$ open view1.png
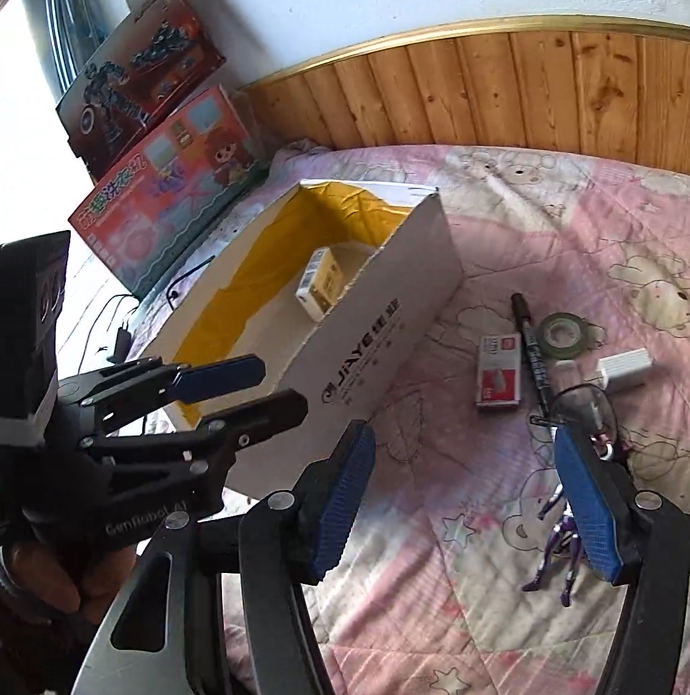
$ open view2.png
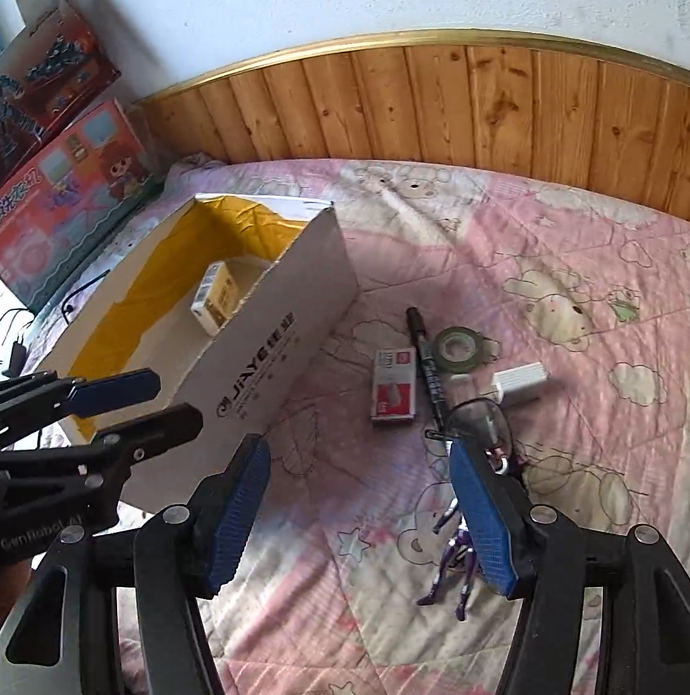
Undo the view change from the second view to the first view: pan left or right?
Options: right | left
right

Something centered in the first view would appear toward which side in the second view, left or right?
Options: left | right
left

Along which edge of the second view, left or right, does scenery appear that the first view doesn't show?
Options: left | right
right

